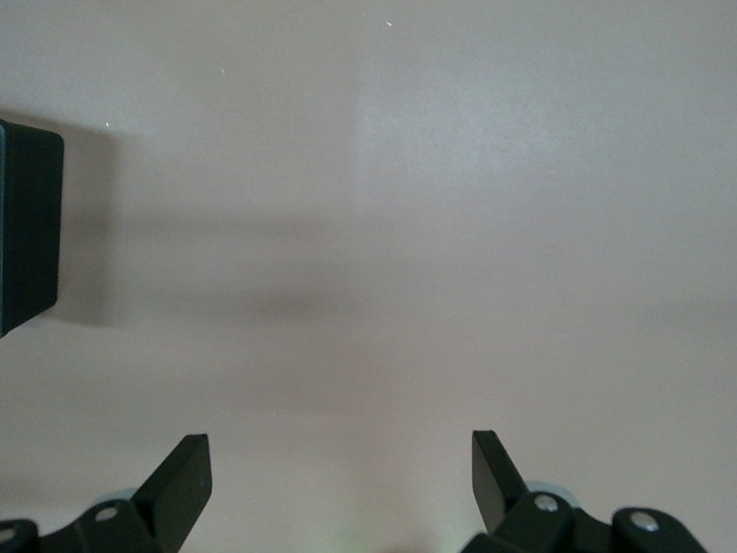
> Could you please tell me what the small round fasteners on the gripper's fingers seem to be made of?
Shiny metal
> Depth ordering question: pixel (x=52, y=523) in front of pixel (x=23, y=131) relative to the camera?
No.
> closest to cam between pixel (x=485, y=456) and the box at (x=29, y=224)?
Pixel (x=485, y=456).
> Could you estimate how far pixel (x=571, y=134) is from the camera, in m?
0.525m.
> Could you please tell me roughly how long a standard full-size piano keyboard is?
About 1.2 metres
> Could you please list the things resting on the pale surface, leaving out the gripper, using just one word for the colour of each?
Black
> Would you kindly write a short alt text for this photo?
Robot gripper over a mostly empty pale surface
